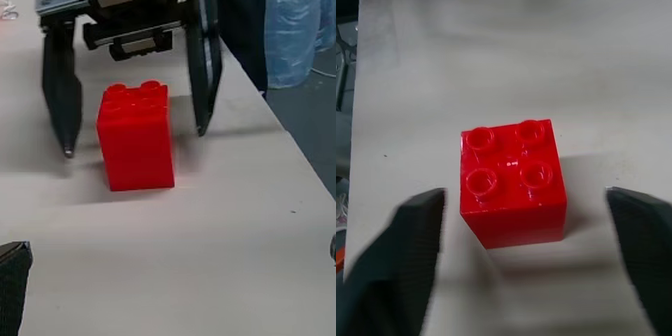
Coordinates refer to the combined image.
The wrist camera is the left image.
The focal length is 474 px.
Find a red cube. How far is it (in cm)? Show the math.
Pixel: (135, 141)
Opposite edges: (131, 86), (137, 189)
Span in pixels = sqrt((137 - 131)^2 + (189 - 86)^2) = 103 px
Actual span ≈ 4.9 cm
Distance from the camera = focal length * actual span / span in pixels = 474 * 4.9 / 103 = 22.5 cm
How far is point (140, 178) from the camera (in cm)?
22.7
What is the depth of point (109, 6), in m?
0.24
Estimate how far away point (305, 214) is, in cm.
20.4
